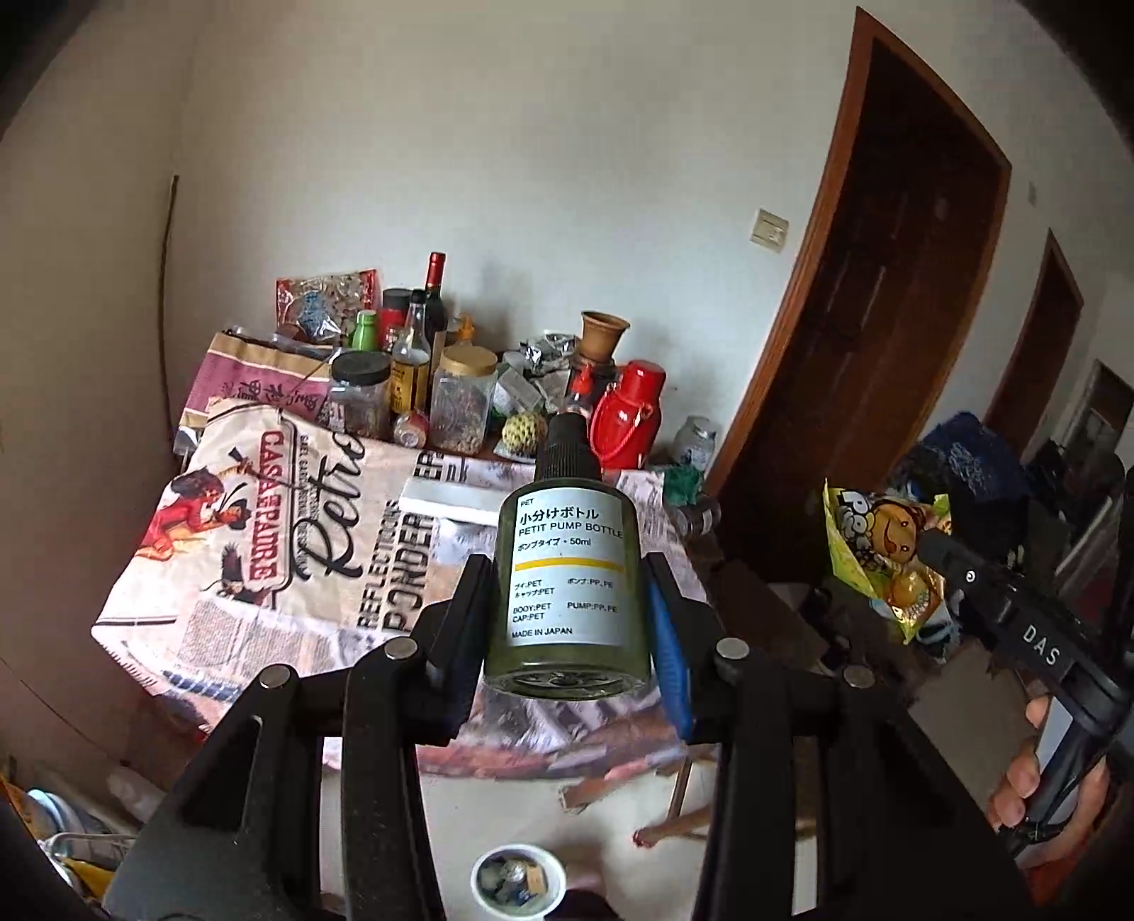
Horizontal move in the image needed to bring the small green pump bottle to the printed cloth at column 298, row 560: left.
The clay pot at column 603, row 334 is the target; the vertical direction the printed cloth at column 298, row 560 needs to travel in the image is up.
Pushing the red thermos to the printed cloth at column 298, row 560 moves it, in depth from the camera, closer
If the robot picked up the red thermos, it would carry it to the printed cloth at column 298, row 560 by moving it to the left in the frame.
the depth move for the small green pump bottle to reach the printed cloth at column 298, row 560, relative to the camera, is farther
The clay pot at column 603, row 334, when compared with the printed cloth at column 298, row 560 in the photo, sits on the right.
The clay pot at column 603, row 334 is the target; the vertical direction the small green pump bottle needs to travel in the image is up.
